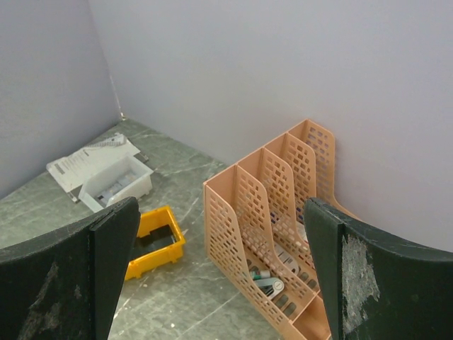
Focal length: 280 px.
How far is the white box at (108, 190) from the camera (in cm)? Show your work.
Actual span ~ 19.3 cm
Edge pixels: (86, 204), (148, 167)
Apparent span = sqrt((148 - 86)**2 + (204 - 167)**2) = 72 px
Depth = focal length * actual span / apparent span = 280 * 19.3 / 72 = 75.1 cm
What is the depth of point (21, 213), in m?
0.763
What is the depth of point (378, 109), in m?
0.571
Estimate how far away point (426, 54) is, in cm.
47.5
